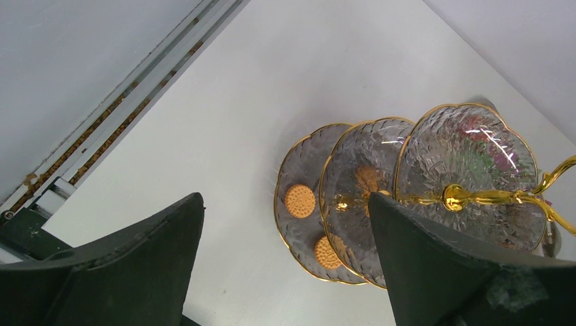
1. does the surface at (479, 301) sit closer to the lens than the surface at (432, 163) does
Answer in JSON.
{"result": true}
2. Is the surface at (505, 154) farther from the camera than the surface at (182, 62)? Answer in JSON.
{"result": false}
3. Camera-to-surface at (228, 98) range? [mm] Answer in JSON.
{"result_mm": 440}
4. What depth would a depth sensor at the camera report for the surface at (215, 115)? [mm] Answer in JSON.
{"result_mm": 430}
5. In this picture, how far from the camera is the surface at (4, 178)? [mm] Answer in JSON.
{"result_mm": 352}
